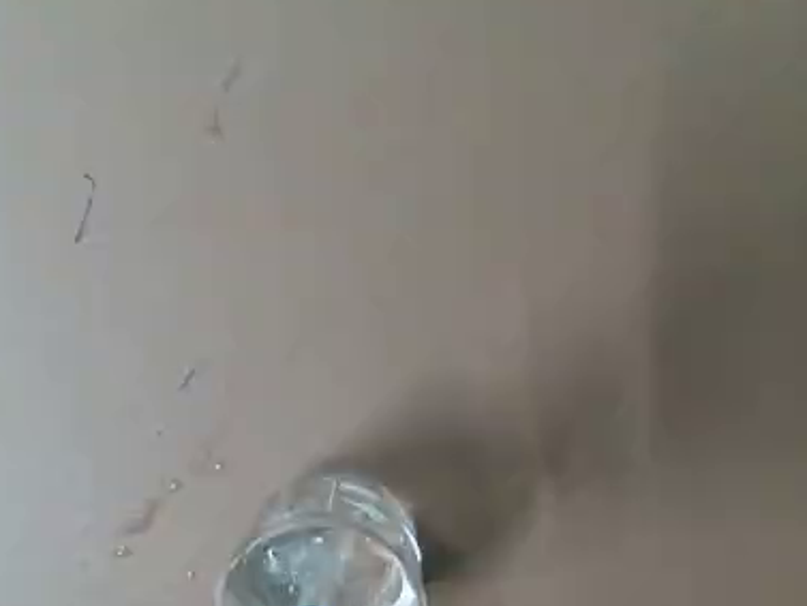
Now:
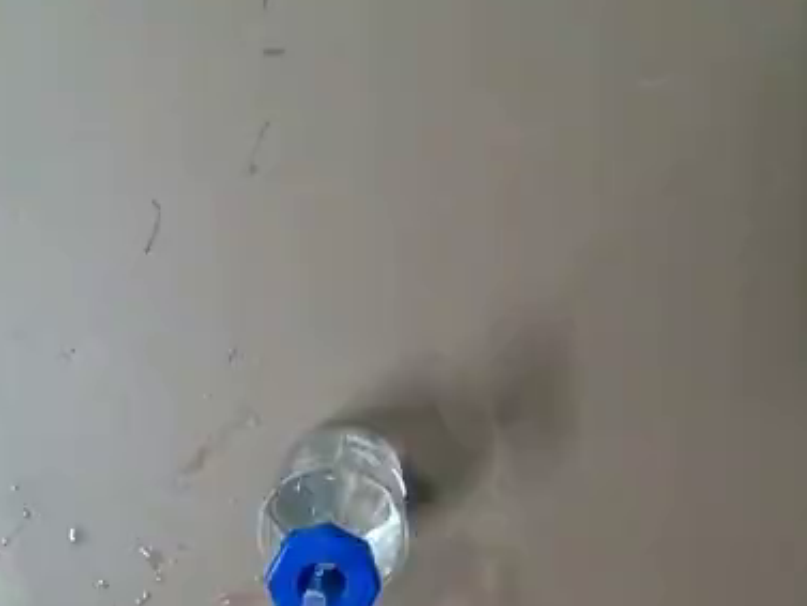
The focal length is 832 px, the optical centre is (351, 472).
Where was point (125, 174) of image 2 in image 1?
[48, 140]
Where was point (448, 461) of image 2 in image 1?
[475, 518]
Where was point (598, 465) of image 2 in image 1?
[673, 523]
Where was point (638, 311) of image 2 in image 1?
[726, 319]
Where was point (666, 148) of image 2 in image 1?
[762, 103]
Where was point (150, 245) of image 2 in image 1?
[82, 233]
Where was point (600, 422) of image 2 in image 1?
[676, 467]
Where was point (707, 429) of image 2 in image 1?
out of view
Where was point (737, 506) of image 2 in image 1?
out of view
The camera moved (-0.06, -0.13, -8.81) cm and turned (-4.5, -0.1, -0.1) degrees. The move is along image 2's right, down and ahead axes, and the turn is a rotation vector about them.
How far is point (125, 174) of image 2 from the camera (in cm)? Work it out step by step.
In image 1: (48, 140)
Lens distortion: small
With the camera's turn undone = (48, 140) rotated by (4.5, 0.1, 0.1) degrees = (40, 61)
Shift in y = 61 - 174 = -113 px
Pixels from centre = 61 - 472 = -411 px
Depth = (focal length * move down - pixels from centre * move ahead) / shift = (832 * (-0.13) - (-411) * (-8.81)) / (-113) = (-108.16 - 3620.91) / (-113) = -3729.07 / (-113) = 33.0 cm
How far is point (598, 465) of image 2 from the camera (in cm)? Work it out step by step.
In image 1: (673, 523)
Lens distortion: small
With the camera's turn undone = (673, 523) rotated by (4.5, 0.1, 0.1) degrees = (674, 458)
Shift in x = 674 - 598 = 76 px
Pixels from centre = 674 - 351 = 323 px
Depth = (focal length * move right - pixels from centre * move ahead) / shift = (832 * (-0.06) - 323 * (-8.81)) / 76 = (-49.92 - (-2845.63)) / 76 = 2795.71 / 76 = 36.8 cm
